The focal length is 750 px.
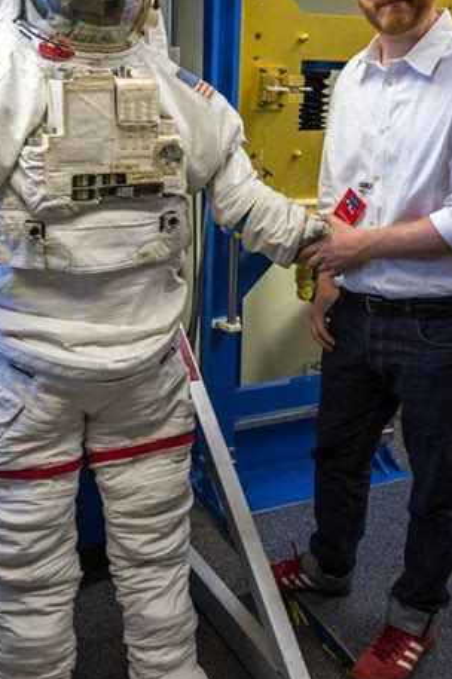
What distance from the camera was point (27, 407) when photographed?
1.40 meters

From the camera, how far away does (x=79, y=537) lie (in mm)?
2086

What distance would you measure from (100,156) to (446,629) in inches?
58.2

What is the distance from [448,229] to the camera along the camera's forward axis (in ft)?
4.63

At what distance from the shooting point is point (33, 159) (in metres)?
1.25

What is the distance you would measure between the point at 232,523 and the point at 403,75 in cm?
104

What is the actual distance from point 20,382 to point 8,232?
0.29 m

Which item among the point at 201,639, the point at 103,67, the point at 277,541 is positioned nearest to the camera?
the point at 103,67

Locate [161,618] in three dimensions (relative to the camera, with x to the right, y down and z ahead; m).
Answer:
(-0.14, 0.58, 1.60)

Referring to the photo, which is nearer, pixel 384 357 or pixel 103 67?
pixel 103 67

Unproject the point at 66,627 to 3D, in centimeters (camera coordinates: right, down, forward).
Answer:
(-33, 59, 157)

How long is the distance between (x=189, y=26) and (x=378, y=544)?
1948 millimetres

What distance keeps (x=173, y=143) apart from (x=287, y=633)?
3.50 ft

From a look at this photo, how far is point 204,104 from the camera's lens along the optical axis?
1.49 metres

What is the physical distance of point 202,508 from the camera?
98.7 inches

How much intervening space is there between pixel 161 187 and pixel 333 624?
1223mm

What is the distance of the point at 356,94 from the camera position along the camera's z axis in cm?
159

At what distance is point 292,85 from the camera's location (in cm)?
201

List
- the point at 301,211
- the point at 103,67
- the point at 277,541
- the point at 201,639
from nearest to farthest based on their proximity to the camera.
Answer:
the point at 103,67
the point at 301,211
the point at 201,639
the point at 277,541

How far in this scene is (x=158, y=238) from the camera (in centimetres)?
139

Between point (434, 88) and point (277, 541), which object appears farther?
point (277, 541)

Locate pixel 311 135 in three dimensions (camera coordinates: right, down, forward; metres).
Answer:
(0.25, -0.60, 2.16)

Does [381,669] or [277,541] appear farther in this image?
[277,541]
